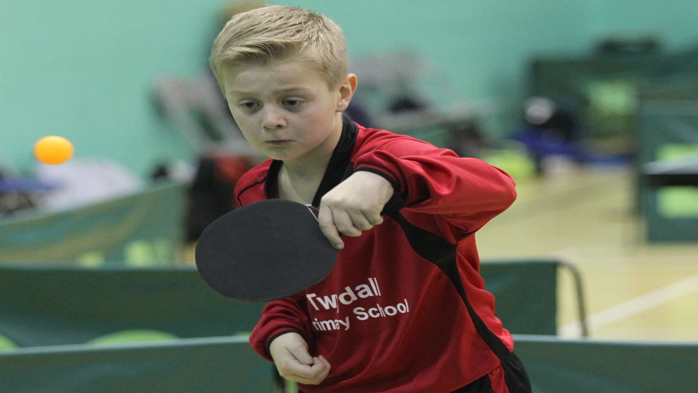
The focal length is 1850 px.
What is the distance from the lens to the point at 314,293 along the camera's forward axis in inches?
128

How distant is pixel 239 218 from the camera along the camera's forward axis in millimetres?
2787

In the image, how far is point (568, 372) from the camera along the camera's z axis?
461 centimetres

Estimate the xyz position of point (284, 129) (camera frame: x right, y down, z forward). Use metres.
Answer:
(-0.10, -0.10, 2.85)

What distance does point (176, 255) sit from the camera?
10.4 m

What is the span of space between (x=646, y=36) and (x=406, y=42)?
325 inches

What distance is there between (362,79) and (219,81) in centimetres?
1878

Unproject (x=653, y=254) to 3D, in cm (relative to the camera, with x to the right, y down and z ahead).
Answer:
(237, 45, 1434)

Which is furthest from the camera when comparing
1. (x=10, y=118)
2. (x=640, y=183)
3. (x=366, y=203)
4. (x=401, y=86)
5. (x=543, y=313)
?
(x=401, y=86)

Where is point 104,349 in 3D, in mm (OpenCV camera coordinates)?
(-598, 374, 4512)

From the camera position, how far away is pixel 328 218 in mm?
2531

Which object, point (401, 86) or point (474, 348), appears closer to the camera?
point (474, 348)

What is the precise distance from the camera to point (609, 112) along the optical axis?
27719 millimetres

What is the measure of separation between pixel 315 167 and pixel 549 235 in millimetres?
13161

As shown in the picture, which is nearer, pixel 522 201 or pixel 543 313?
pixel 543 313

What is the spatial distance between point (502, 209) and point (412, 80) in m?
20.5

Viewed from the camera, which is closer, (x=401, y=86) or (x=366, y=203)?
(x=366, y=203)

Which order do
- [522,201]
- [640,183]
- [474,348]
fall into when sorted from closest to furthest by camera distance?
[474,348], [640,183], [522,201]

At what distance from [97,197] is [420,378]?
10.8 metres

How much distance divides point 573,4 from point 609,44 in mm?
2772

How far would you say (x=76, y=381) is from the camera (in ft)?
14.7

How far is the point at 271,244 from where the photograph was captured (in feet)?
9.01

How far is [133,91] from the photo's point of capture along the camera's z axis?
53.1 ft
